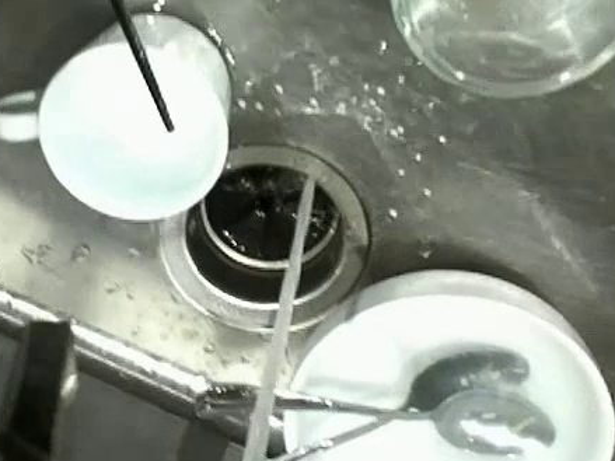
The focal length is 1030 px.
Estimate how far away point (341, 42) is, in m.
0.50
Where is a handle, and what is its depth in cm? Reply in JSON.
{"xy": [13, 108], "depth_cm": 49.0}
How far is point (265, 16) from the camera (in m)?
0.50
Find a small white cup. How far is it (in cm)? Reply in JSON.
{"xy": [137, 168], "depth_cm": 48.1}
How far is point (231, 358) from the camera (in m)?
0.61
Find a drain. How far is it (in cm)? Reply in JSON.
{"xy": [224, 245], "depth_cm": 59.5}
